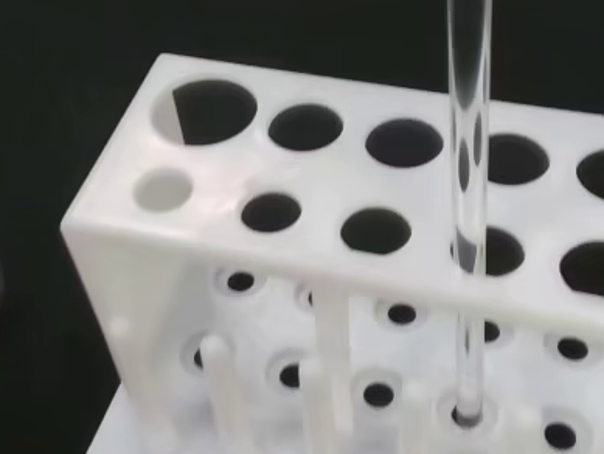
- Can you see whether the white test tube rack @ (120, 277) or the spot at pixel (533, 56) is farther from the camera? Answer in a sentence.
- Of the white test tube rack @ (120, 277) and the spot at pixel (533, 56), the one farther from the camera is the spot at pixel (533, 56).
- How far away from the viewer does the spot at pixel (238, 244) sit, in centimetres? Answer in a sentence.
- The camera sees the spot at pixel (238, 244) at a depth of 24.0cm.
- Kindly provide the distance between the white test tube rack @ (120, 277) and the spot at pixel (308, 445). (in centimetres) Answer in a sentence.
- The straight-line distance between the white test tube rack @ (120, 277) and the spot at pixel (308, 445) is 7.0cm.
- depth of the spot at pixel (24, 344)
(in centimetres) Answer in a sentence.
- Seen from the camera, the spot at pixel (24, 344) lies at a depth of 33.3cm.
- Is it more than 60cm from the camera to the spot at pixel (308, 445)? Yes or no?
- no
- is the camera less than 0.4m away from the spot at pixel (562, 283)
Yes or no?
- yes
